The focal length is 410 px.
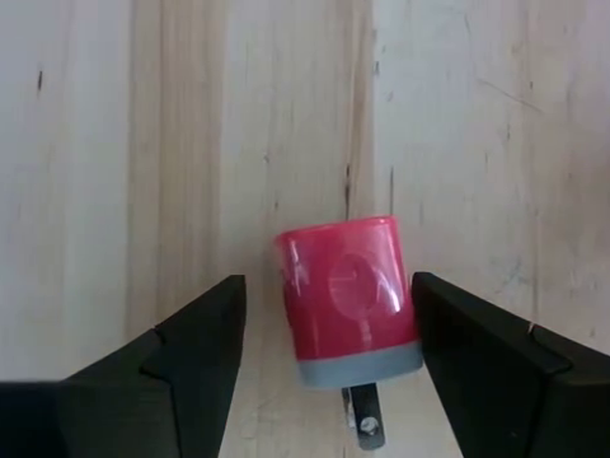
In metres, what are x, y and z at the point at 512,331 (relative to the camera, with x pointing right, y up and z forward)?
(0.036, -0.018, 0.071)

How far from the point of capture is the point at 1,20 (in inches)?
4.78

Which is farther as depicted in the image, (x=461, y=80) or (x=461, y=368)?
(x=461, y=80)

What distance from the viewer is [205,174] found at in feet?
0.388

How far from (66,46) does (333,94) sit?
0.081 meters

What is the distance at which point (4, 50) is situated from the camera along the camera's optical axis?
0.121 meters

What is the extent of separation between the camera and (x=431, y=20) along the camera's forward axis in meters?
0.122

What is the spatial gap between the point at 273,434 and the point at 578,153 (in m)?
0.118

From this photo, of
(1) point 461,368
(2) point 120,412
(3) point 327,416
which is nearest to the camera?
(2) point 120,412

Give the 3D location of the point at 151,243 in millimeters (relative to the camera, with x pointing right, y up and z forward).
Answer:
(-44, -4, 117)

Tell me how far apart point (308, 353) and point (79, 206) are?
0.079 meters

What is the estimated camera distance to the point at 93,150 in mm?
119

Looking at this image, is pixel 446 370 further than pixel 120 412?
Yes

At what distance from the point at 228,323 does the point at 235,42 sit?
0.083 m

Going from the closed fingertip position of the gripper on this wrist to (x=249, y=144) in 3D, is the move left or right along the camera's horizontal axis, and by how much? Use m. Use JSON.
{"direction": "left", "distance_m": 0.025}

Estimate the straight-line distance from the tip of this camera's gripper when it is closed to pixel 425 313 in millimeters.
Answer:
23

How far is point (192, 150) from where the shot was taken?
0.390ft

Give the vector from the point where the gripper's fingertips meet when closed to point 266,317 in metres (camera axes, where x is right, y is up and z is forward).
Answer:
(-0.020, -0.006, 0.006)

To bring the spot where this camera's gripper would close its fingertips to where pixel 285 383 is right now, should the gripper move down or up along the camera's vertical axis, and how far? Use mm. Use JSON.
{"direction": "down", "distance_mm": 24}

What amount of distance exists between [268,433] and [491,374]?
0.067 metres

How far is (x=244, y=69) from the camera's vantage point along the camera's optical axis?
12.1 cm

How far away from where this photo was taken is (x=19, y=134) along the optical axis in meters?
0.119

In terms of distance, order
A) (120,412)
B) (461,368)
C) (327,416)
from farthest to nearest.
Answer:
(327,416)
(461,368)
(120,412)

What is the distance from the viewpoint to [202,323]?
7.7cm

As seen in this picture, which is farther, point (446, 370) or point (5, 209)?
point (5, 209)

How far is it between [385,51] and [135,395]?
11.1 centimetres

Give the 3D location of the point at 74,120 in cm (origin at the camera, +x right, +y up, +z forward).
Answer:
(-6.8, 3.2, 11.9)
